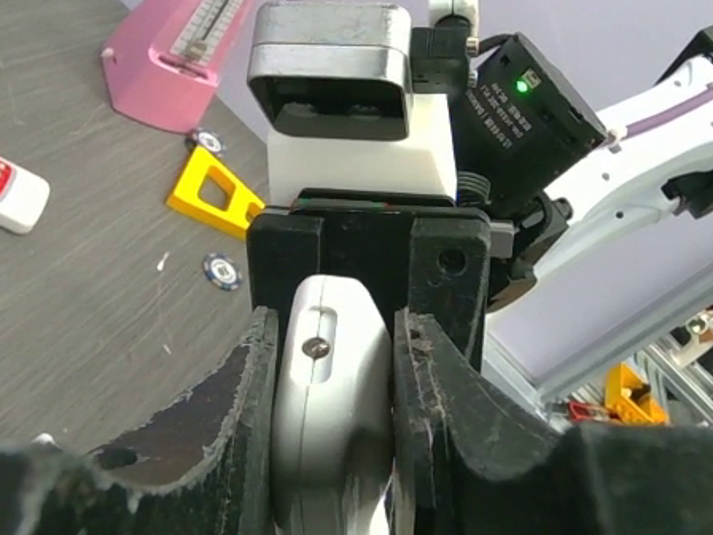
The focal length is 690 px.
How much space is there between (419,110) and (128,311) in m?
0.40

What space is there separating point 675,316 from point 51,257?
2.202 feet

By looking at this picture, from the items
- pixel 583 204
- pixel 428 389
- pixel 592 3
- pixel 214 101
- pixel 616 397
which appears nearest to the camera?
pixel 428 389

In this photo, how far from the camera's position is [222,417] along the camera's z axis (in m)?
0.09

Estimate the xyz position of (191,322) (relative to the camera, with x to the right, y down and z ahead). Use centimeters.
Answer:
(-13.6, 4.5, 57.2)

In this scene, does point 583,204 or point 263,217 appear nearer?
point 263,217

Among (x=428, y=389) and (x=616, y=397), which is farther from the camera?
(x=616, y=397)

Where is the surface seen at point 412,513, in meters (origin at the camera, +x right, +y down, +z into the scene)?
(0.006, 0.028, 0.079)

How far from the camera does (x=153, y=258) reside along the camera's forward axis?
58.7 centimetres

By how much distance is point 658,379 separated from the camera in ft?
4.14

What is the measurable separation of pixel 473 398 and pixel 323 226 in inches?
4.48

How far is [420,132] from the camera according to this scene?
0.662ft

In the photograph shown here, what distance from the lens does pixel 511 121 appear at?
0.852 feet

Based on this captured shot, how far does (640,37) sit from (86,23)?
590 millimetres

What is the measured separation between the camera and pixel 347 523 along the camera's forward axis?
114 mm

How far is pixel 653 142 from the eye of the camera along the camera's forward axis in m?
0.40

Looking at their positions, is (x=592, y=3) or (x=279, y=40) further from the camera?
(x=592, y=3)

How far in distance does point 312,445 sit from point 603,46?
718 millimetres

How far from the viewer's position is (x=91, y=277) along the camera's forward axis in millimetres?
531

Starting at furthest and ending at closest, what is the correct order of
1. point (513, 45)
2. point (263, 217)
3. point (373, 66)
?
point (513, 45) > point (263, 217) > point (373, 66)

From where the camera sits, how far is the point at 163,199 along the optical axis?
0.64m

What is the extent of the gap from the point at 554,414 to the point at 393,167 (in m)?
0.77

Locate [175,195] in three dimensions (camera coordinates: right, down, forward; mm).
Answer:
(-168, -68, 638)
